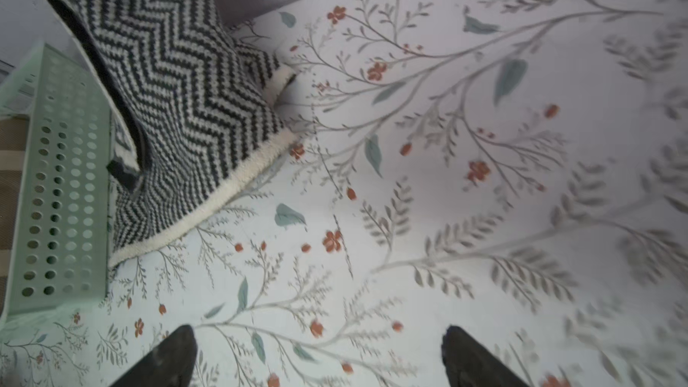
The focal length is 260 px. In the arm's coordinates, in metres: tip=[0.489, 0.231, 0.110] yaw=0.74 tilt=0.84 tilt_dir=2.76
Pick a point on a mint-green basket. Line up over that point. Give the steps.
Mint-green basket: at (58, 264)
Where the gripper would land: (379, 312)
Offset right in the picture ≈ -0.332 m
Offset up in the picture ≈ 0.030 m
Picture right, in the arm's axes = (cos(yaw), sin(yaw)) = (cos(0.74), sin(0.74)) = (0.738, 0.674)
Picture up, in the arm's axes = (-sin(yaw), cos(yaw)) = (-0.674, 0.738)
Move = offset right × picture right + offset up × picture up = -0.332 × (0.738, 0.674) + 0.030 × (-0.674, 0.738) = (-0.265, -0.202) m
Target = tip + move = (0.489, 0.231) + (-0.265, -0.202) = (0.224, 0.029) m
Length of the move = √((-0.265)² + (-0.202)²) = 0.333 m
Lined up before the move (within 0.02 m)? 0.333 ≥ 0.02, so no
